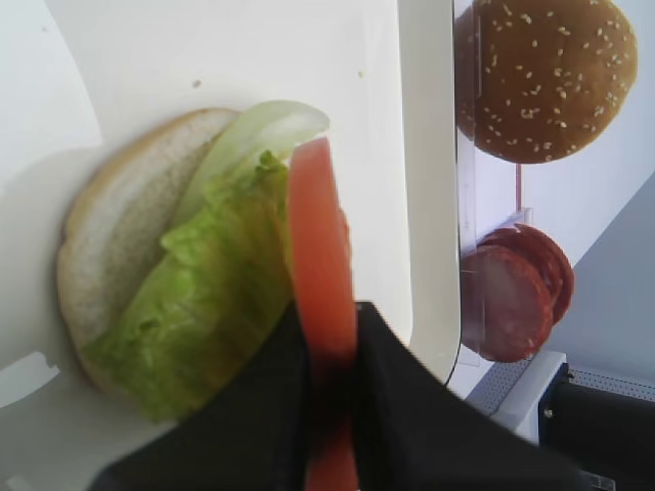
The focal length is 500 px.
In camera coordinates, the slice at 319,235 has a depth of 9.3 cm.
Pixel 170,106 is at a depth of 14.5 cm.
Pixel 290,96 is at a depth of 18.5 cm.
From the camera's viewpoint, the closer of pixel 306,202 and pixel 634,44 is pixel 306,202.
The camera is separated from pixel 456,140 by 24.7 cm.
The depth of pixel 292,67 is 18.5 cm.
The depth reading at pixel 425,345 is 27.3 cm.
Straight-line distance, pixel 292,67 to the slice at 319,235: 11.0 cm.
